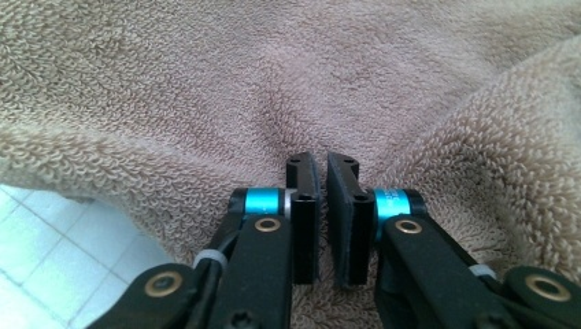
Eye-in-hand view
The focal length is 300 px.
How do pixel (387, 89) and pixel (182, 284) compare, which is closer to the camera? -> Pixel (182, 284) is closer to the camera.
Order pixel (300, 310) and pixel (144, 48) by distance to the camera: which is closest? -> Pixel (300, 310), I think.
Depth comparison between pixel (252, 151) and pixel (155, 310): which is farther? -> It's pixel (252, 151).
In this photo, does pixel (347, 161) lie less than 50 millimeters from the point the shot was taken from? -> no
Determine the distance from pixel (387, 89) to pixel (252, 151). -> That's roughly 66 millimeters.
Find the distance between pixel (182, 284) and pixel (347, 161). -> roughly 61 millimeters
